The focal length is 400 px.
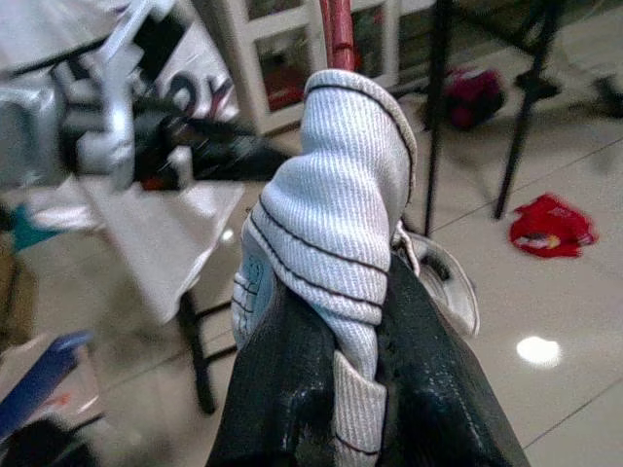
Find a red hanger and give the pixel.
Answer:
(337, 34)

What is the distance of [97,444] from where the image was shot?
2.897ft

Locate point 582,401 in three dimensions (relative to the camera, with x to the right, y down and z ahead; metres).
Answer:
(0.554, 0.348, 0.800)

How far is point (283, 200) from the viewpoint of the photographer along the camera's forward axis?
75 mm

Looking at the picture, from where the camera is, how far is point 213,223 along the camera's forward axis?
0.912 meters

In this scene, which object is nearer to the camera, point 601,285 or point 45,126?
point 45,126

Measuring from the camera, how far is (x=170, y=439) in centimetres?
87.5

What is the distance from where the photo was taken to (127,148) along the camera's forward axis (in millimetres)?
232

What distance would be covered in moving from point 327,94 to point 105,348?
46.98 inches

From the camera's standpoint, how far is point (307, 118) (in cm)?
7.8

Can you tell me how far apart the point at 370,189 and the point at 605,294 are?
112.5cm

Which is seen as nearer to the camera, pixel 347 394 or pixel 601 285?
pixel 347 394

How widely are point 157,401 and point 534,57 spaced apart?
1187 millimetres

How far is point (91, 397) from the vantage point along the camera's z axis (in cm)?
95.2

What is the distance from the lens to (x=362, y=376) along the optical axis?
0.062 metres

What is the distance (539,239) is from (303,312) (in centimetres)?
116.3

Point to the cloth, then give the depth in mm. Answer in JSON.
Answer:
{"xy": [331, 194], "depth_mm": 68}

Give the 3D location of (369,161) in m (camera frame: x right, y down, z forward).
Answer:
(0.010, -0.012, 0.070)

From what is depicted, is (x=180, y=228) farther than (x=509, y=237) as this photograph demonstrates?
No
